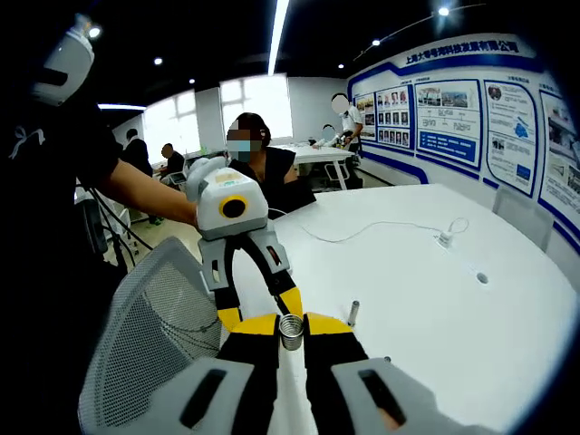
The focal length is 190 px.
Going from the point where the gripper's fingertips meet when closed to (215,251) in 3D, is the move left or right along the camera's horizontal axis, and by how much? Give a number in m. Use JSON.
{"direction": "left", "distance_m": 0.087}

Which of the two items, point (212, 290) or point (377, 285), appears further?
point (377, 285)

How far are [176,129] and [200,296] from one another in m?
5.099

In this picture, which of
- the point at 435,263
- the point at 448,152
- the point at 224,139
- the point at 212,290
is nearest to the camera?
the point at 212,290

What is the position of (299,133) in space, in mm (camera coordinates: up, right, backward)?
(2188, 151, -4267)

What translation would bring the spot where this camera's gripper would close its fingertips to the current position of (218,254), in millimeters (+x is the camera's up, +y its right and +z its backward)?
(30, -82, -63)

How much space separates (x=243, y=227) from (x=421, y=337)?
1.068 ft

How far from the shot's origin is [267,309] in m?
0.325

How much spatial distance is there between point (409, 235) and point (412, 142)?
270.7 cm

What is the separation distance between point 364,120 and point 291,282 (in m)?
4.431

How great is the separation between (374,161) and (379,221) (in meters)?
3.625

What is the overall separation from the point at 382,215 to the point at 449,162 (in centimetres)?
213.5

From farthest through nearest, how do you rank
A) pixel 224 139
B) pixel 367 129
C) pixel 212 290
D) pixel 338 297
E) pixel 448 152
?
pixel 224 139, pixel 367 129, pixel 448 152, pixel 338 297, pixel 212 290

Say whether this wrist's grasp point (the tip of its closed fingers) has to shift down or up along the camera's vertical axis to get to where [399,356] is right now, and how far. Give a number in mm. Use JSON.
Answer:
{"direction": "down", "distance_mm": 140}

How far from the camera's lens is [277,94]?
12.581 feet

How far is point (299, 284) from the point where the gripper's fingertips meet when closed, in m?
0.262

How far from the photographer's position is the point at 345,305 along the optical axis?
31.7 centimetres

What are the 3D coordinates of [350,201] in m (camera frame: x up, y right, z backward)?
(0.091, 0.231, -0.749)

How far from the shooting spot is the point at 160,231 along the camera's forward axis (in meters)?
2.458

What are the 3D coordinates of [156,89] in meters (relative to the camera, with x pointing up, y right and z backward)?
(3.297, -3.347, -2.856)

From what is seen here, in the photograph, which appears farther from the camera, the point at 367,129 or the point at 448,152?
the point at 367,129

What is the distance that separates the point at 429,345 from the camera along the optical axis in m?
0.203

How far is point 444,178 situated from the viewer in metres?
1.894

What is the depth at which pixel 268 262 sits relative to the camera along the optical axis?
192mm

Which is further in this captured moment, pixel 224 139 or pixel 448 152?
pixel 224 139

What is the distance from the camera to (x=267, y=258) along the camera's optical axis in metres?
0.194

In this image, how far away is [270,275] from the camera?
186 mm
